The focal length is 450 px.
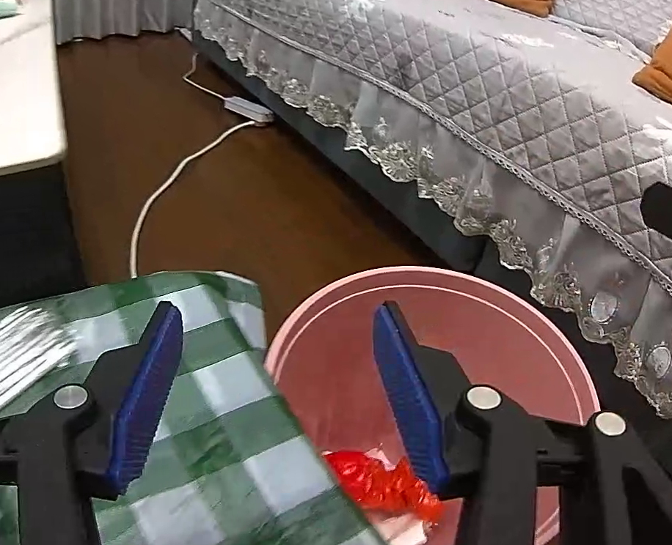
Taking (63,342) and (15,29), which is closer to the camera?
(63,342)

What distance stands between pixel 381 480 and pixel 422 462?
417 millimetres

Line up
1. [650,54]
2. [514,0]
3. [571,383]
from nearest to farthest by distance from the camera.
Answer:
[571,383] → [650,54] → [514,0]

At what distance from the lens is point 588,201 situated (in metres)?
0.483

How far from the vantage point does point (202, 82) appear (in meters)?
1.337

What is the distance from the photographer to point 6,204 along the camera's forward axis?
0.624 feet

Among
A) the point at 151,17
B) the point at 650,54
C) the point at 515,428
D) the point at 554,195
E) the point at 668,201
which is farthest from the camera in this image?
the point at 151,17

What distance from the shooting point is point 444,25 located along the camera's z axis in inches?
23.40

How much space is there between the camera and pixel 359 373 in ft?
1.388

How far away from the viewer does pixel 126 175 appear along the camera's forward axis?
2.917ft

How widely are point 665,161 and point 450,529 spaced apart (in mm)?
438

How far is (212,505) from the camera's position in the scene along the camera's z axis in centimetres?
18.3

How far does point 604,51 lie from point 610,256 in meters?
0.514

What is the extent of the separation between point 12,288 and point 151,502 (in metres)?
0.154

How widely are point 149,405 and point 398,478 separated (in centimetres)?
42.4

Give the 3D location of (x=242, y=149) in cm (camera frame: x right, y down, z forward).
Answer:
(-22.3, -29.4, 103.9)

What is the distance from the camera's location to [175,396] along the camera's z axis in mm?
221

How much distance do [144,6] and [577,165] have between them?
1961 mm

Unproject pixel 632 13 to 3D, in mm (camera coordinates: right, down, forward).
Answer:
(765, -584, 803)

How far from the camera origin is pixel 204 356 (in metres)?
0.243

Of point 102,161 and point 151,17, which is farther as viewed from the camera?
point 151,17

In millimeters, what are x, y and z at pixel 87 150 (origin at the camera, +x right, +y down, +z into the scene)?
(-599, -282, 945)

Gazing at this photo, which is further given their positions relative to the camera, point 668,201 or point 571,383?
point 571,383
